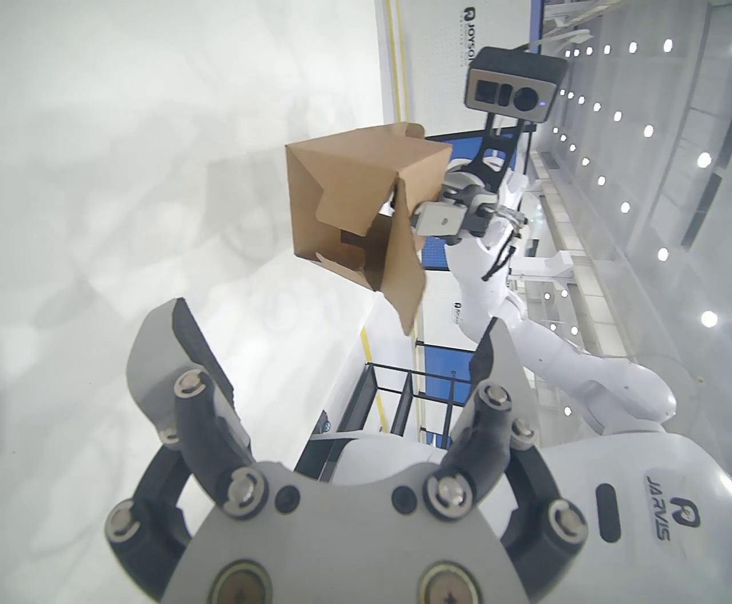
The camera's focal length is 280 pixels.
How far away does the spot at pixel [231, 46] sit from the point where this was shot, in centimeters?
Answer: That's 20.7 centimeters.
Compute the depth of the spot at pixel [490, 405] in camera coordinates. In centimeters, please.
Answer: Depth: 8.0 centimeters.
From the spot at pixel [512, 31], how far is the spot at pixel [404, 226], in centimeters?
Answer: About 290.6 centimeters.
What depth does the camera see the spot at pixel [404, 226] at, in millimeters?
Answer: Estimated at 146 millimeters.
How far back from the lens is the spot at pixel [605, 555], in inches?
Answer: Maybe 10.7 inches.
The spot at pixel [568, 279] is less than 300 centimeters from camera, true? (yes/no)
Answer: no
